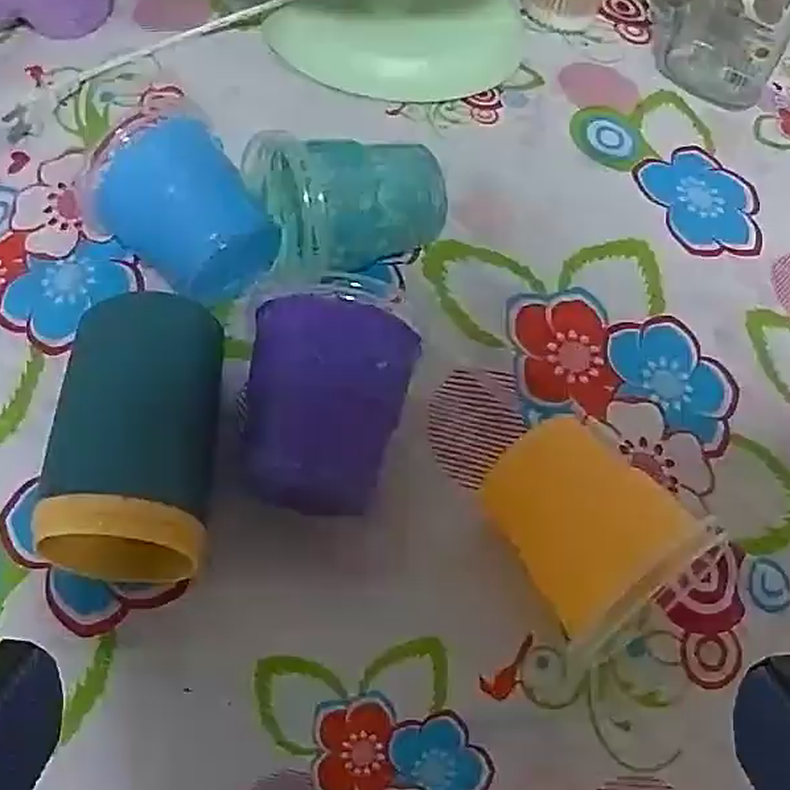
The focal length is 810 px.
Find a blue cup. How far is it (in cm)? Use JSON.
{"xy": [168, 194], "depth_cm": 33.7}
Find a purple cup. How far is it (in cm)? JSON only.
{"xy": [336, 356], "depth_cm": 30.0}
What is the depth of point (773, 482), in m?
0.368
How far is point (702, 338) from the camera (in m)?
0.404
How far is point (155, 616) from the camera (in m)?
0.307
